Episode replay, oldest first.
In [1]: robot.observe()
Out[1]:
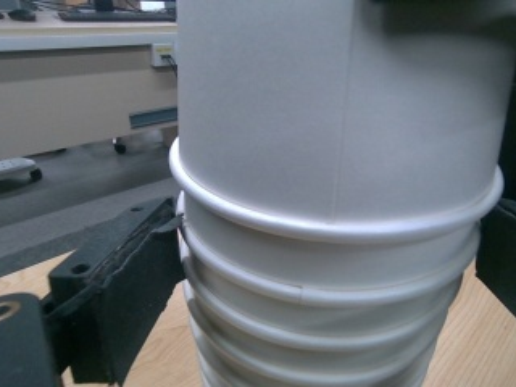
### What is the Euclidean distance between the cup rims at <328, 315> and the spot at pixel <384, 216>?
roughly 0.023 meters

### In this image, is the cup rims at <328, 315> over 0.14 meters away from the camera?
No

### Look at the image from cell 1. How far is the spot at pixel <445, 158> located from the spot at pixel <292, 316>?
Roughly 0.042 meters.

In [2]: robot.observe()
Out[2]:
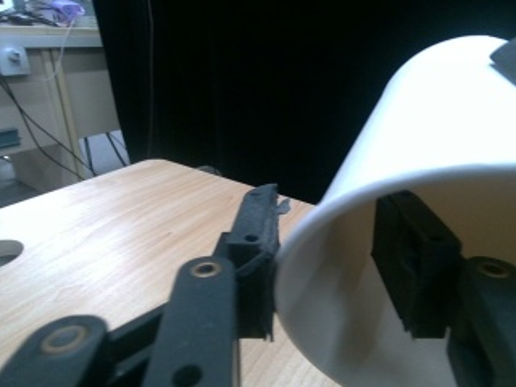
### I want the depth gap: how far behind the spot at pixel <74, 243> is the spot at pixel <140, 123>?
Roughly 1.037 meters farther from the camera.

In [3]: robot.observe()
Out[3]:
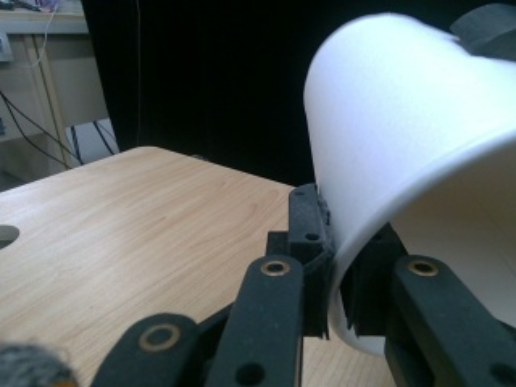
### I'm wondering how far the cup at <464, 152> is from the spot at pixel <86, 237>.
About 0.336 meters.

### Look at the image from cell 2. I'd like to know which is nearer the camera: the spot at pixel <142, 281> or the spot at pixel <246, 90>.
The closer one is the spot at pixel <142, 281>.

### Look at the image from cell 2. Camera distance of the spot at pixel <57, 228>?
Depth: 0.363 meters.

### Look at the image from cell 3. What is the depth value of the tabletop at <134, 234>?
Depth: 0.335 meters.

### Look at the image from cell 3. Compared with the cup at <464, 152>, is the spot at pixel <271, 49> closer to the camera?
No

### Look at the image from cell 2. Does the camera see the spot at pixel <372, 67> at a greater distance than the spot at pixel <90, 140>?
No

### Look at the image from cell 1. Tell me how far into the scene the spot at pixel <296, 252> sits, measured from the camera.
Looks like 0.064 meters.

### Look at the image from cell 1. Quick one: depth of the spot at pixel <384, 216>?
0.059 meters from the camera.

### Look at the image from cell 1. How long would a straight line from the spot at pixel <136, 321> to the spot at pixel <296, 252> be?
Roughly 0.039 meters.

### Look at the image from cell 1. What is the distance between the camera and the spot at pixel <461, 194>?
About 0.062 meters from the camera.

